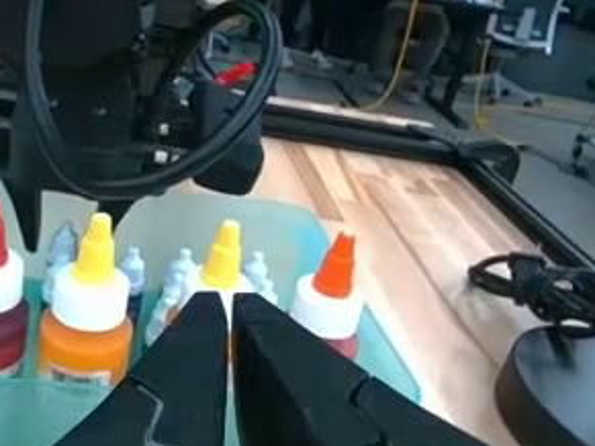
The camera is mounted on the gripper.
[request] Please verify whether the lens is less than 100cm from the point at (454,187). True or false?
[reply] True
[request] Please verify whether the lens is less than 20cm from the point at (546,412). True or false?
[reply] False
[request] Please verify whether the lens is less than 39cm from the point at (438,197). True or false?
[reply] False
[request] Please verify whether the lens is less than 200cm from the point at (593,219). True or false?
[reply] False
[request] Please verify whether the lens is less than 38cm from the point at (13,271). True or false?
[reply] True
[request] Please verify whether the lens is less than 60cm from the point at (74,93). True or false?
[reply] True
